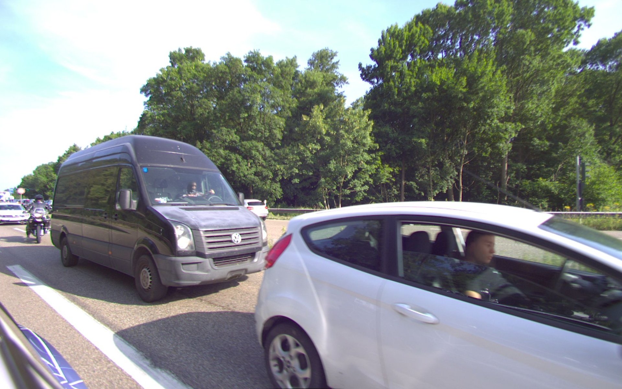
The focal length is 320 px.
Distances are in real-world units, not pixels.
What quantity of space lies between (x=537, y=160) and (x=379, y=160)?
32.7 m

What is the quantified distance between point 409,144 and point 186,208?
97.6ft

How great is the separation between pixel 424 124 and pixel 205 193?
29.8 m

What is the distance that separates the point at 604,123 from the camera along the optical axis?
37850 mm

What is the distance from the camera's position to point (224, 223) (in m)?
4.83

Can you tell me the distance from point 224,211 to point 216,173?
1488 mm

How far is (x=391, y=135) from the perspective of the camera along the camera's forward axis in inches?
1224

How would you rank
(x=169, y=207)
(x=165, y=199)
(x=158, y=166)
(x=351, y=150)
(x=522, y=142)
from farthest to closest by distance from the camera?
(x=522, y=142) > (x=351, y=150) > (x=158, y=166) > (x=165, y=199) > (x=169, y=207)

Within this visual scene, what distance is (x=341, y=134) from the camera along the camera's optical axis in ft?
82.9

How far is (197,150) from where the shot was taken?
659 cm

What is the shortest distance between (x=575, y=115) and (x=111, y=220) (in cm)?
5095

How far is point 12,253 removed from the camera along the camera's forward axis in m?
9.70

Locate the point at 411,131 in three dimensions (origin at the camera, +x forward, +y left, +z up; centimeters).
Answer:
(3186, -1041, 593)

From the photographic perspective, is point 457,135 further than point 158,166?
Yes

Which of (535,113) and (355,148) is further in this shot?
(535,113)

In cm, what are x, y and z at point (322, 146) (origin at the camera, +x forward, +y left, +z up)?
(2751, -136, 387)

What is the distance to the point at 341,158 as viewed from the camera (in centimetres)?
2926

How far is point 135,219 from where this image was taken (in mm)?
4911

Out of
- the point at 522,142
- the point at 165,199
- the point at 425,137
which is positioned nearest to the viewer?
the point at 165,199

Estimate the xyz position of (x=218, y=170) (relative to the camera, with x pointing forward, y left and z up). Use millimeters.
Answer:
(6570, 1778, 461)

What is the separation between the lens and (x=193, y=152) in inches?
250

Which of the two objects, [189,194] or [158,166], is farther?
[189,194]

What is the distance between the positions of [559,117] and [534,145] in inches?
258
